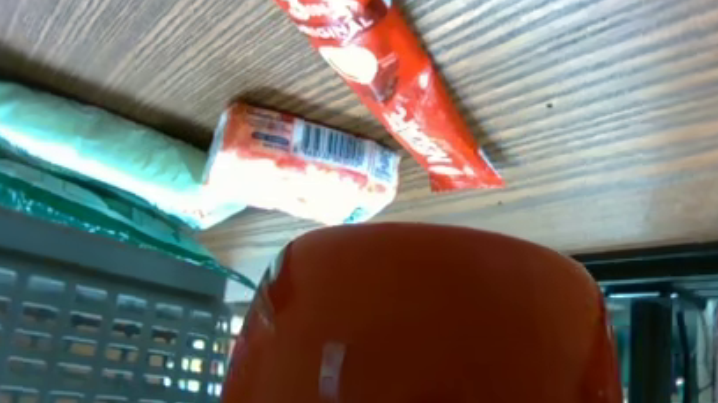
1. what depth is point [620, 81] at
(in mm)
174
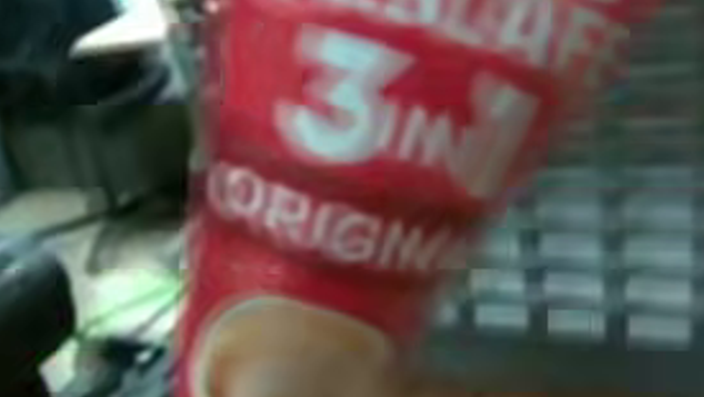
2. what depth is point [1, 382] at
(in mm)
325
